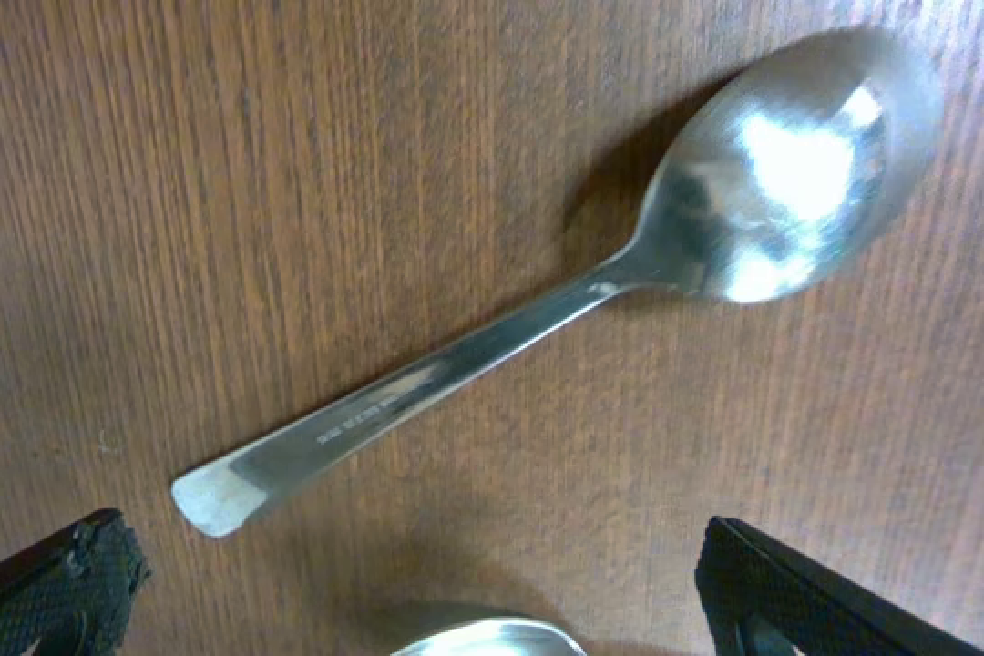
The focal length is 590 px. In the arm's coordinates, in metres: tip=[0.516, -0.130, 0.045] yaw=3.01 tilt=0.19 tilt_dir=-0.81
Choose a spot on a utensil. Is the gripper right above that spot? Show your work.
Utensil: pixel (498, 629)
Spot straight below the gripper: (445, 410)
Offset right in the image ≈ 0.015 m
Offset up in the image ≈ -0.062 m
Image right, in the arm's axes = (cos(yaw), sin(yaw)) = (cos(3.01), sin(3.01)) = (-0.991, 0.131)
Image up, in the arm's axes = (-sin(yaw), cos(yaw)) = (-0.131, -0.991)
Move = offset right · image right + offset up · image up = 0.015 · (-0.991, 0.131) + (-0.062) · (-0.131, -0.991) = (-0.007, 0.063) m
New position = tip + move = (0.516, -0.130) + (-0.007, 0.063) = (0.509, -0.067) m
Distance to move = √((-0.007)² + 0.063²) = 0.063 m
Lined up (within 0.02 m)? 0.063 ≥ 0.02, so no
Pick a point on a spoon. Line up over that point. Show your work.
Spoon: pixel (789, 172)
Spot straight below the gripper: (445, 410)
Offset right in the image ≈ 0.063 m
Offset up in the image ≈ 0.056 m
Image right, in the arm's axes = (cos(yaw), sin(yaw)) = (cos(3.01), sin(3.01)) = (-0.991, 0.131)
Image up, in the arm's axes = (-sin(yaw), cos(yaw)) = (-0.131, -0.991)
Move = offset right · image right + offset up · image up = 0.063 · (-0.991, 0.131) + 0.056 · (-0.131, -0.991) = (-0.070, -0.047) m
New position = tip + move = (0.516, -0.130) + (-0.070, -0.047) = (0.446, -0.177) m
Distance to move = √((-0.070)² + (-0.047)²) = 0.084 m
Lined up before the move (within 0.02 m)? 0.084 ≥ 0.02, so no
